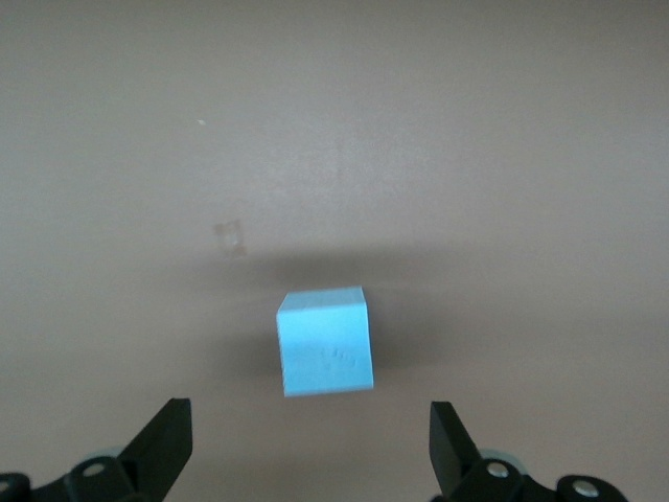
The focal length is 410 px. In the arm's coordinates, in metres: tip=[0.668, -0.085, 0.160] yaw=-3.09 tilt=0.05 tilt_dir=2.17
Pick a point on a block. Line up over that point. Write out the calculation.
Block: at (325, 341)
Spot straight below the gripper: (318, 322)
Error right in the image: about 0.004 m
Error up in the image: about -0.013 m
Image right, in the arm's axes = (cos(yaw), sin(yaw)) = (cos(-3.09), sin(-3.09)) = (-0.999, -0.052)
Image up, in the arm's axes = (-sin(yaw), cos(yaw)) = (0.052, -0.999)
Move = error right * image right + error up * image up = 0.004 * (-0.999, -0.052) + (-0.013) * (0.052, -0.999) = (-0.005, 0.013) m
Target = tip + move = (0.668, -0.085) + (-0.005, 0.013) = (0.663, -0.072) m
Length of the move = sqrt((-0.005)^2 + 0.013^2) = 0.014 m
Already lined up (within 0.02 m)? 0.014 < 0.02, so yes
